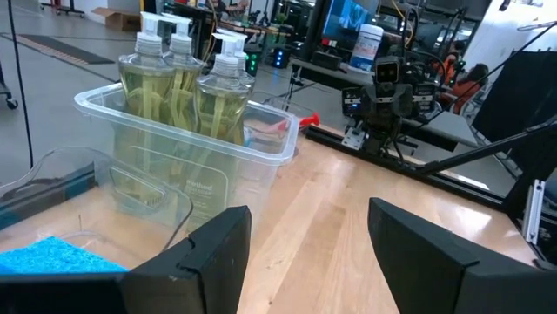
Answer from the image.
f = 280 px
In the wrist camera image, does the gripper need to move up or down to point straight at the blue sponge?
=> Go down to aim at the blue sponge.
Please report the left/right offset of the blue sponge from the gripper. Report lengths in cm.
=> Maybe 23.3 cm left.
Project the fingertip-to-blue sponge vector onto the approach axis: how long is it, in cm?
=> That'd be 12.4 cm.
